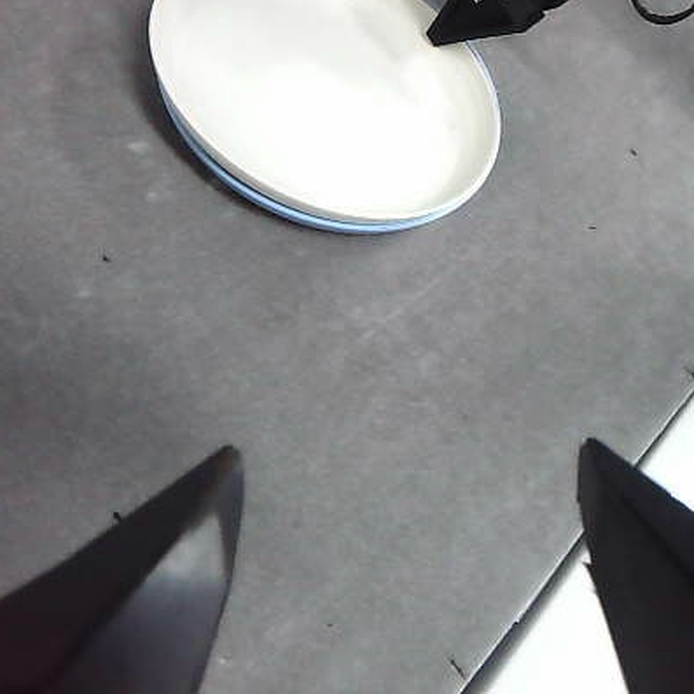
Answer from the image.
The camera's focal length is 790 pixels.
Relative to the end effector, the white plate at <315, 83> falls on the left.
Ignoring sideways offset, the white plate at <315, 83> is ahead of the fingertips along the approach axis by 37.9 centimeters.
